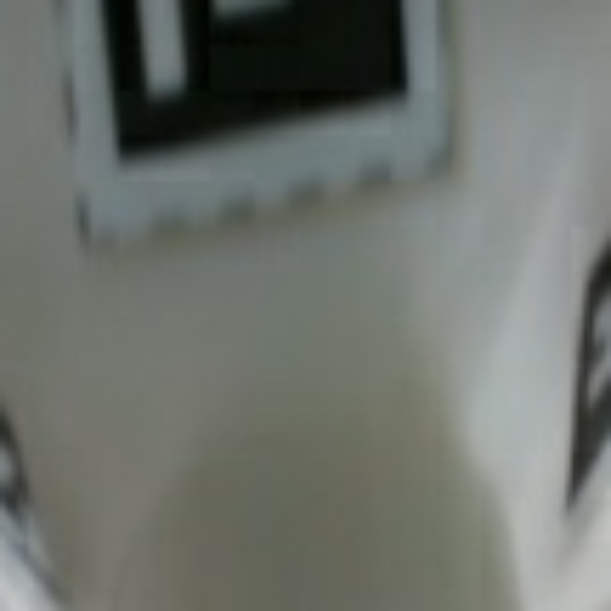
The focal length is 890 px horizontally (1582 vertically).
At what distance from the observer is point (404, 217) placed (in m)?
0.071

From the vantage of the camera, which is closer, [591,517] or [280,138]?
[280,138]

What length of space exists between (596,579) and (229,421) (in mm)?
63

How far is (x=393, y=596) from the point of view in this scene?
69 mm

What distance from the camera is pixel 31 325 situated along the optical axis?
0.068m

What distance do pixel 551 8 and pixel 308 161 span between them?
2.0 centimetres

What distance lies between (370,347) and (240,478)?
0.040 feet

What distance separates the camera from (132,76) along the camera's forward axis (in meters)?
0.067

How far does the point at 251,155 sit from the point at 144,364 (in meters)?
0.012

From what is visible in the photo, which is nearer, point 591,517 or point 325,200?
point 325,200

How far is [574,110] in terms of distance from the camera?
0.074m

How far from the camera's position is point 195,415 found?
0.071m

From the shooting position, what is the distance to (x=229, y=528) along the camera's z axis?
0.071 m

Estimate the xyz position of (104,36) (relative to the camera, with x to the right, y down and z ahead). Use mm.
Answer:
(-15, -11, 66)

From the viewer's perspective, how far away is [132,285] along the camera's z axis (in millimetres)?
66

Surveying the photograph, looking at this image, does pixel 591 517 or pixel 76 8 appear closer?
pixel 76 8

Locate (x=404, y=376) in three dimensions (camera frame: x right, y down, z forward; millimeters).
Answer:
(8, 3, 70)

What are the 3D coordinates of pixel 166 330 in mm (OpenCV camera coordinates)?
(-10, 1, 67)

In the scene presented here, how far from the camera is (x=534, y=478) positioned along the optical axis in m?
0.090
